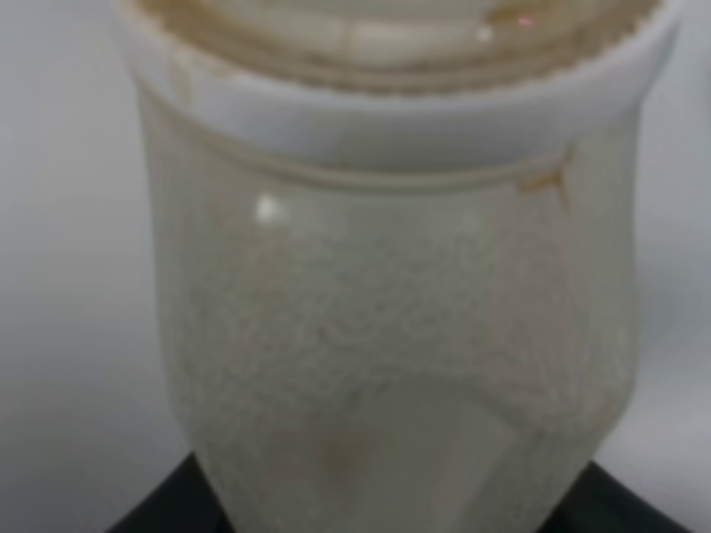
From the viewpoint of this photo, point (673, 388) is 18 centimeters away.
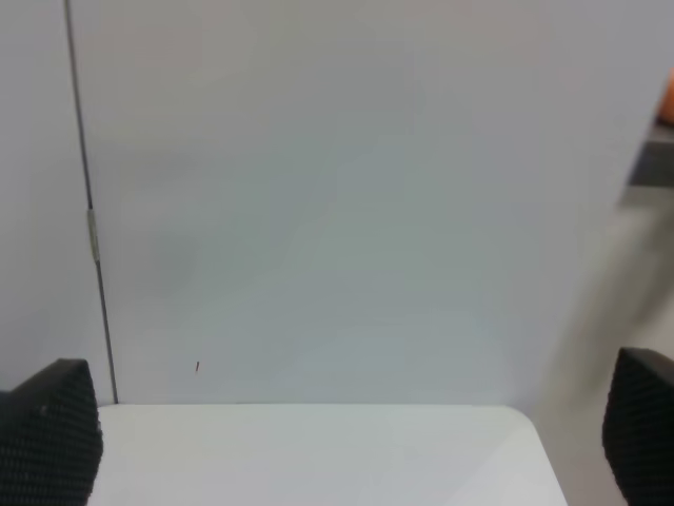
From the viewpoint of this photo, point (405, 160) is 47 centimeters away.
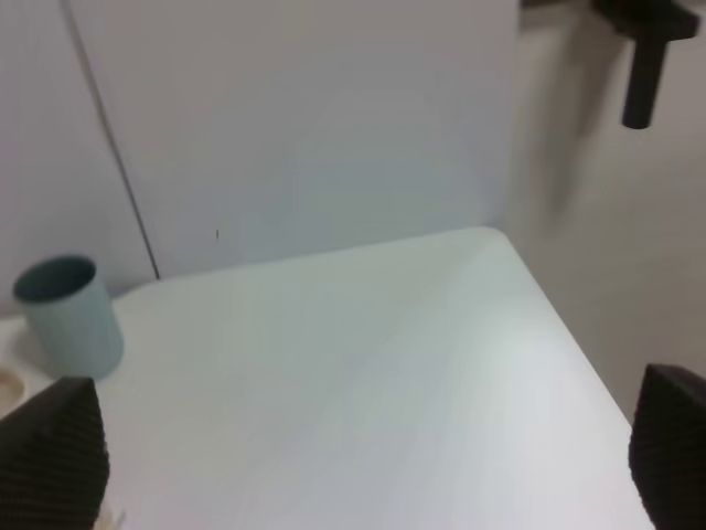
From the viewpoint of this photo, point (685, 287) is 106 centimeters away.
